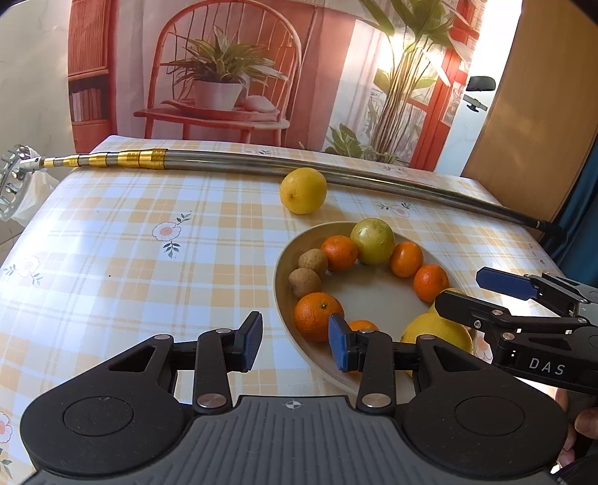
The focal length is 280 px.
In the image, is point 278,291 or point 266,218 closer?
point 278,291

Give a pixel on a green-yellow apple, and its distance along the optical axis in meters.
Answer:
(372,241), 0.261 meters

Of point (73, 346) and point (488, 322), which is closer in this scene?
point (488, 322)

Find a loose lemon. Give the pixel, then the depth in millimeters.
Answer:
(303, 190), 306 millimeters

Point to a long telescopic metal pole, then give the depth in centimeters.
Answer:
(262, 164), 37.6 centimeters

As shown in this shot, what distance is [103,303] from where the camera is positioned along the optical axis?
195 millimetres

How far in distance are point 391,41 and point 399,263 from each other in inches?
26.29

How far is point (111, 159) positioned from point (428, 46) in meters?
0.812

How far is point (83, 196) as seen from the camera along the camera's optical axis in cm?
28.9

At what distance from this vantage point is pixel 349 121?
736 mm

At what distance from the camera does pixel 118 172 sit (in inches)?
13.40

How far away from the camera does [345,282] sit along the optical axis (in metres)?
0.262

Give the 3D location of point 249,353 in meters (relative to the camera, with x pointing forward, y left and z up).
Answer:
(0.104, 0.017, -0.039)

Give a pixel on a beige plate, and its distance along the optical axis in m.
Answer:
[284, 261], 0.237 m

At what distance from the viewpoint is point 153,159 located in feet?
1.142

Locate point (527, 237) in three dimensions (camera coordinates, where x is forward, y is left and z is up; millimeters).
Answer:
(456, -517, 34)

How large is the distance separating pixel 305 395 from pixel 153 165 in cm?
35.2

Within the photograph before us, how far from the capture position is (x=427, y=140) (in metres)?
0.757

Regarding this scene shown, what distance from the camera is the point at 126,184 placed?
0.322 metres

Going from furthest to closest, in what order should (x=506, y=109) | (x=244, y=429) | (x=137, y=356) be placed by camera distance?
1. (x=506, y=109)
2. (x=137, y=356)
3. (x=244, y=429)

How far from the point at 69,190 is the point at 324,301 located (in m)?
0.370
